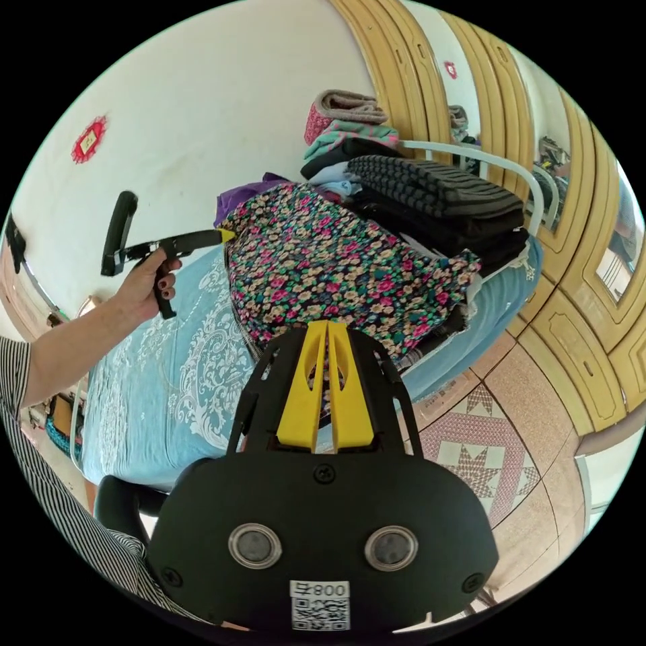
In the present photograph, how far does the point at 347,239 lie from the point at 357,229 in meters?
0.028

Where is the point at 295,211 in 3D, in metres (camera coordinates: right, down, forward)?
(-0.069, -0.279, 0.396)

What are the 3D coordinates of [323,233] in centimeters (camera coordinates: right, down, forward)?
(-0.3, -19.4, 35.6)

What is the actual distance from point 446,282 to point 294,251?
0.281 m

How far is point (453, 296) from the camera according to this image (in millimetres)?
249

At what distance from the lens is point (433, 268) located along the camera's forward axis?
25.9cm

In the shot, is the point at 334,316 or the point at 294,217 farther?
the point at 294,217

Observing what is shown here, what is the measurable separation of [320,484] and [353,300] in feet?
0.874

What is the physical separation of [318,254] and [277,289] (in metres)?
0.102

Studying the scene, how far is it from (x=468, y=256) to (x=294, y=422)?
1.069 ft

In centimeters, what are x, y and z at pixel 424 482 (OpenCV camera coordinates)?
(2.9, 4.5, 4.0)

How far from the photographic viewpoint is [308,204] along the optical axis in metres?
0.385

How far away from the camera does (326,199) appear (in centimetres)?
37.4

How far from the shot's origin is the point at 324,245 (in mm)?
344

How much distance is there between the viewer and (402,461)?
4.6 cm

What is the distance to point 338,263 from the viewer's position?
31.6 centimetres

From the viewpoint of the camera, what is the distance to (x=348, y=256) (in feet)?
1.043

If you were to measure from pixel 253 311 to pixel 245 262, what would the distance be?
13.4 centimetres

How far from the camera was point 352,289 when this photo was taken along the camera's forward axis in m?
0.295
